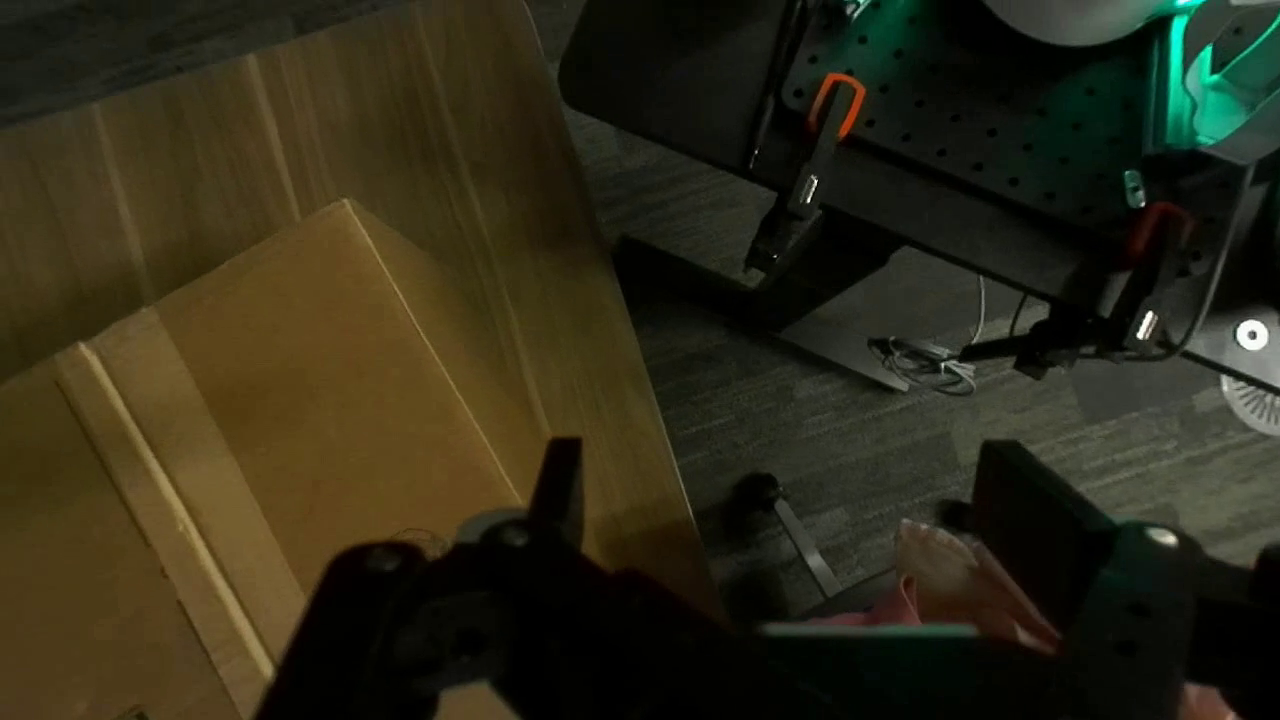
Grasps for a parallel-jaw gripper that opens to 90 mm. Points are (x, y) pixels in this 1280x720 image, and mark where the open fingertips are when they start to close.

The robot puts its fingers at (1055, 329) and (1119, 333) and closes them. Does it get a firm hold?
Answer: No

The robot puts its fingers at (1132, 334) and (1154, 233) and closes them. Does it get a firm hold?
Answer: No

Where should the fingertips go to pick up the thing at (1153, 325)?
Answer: [[1113, 240], [1173, 327]]

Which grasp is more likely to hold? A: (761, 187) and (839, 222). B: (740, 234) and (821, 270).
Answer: A

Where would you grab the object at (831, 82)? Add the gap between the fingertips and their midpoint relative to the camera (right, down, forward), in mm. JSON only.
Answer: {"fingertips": [[792, 140], [843, 162]], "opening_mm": 36, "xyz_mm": [116, -141, 486]}

